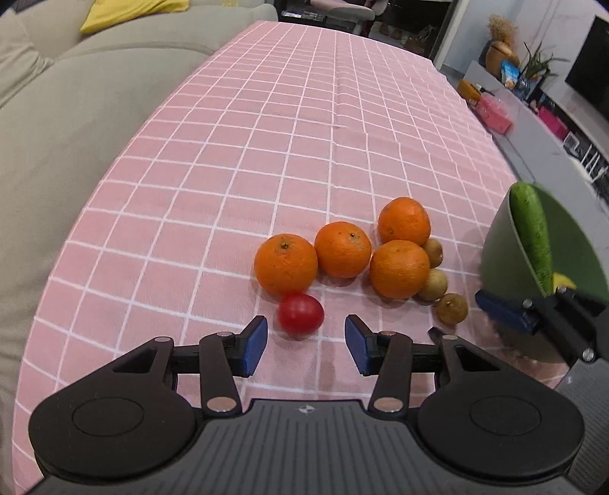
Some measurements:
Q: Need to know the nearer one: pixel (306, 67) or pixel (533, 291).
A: pixel (533, 291)
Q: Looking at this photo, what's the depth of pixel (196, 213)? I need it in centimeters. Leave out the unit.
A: 22.9
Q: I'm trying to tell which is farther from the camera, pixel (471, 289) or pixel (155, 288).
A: pixel (471, 289)
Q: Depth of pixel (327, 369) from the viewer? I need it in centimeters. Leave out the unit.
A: 17.9
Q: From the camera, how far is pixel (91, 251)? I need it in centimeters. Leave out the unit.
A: 19.0
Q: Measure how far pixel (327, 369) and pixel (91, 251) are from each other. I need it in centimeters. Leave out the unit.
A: 21.3
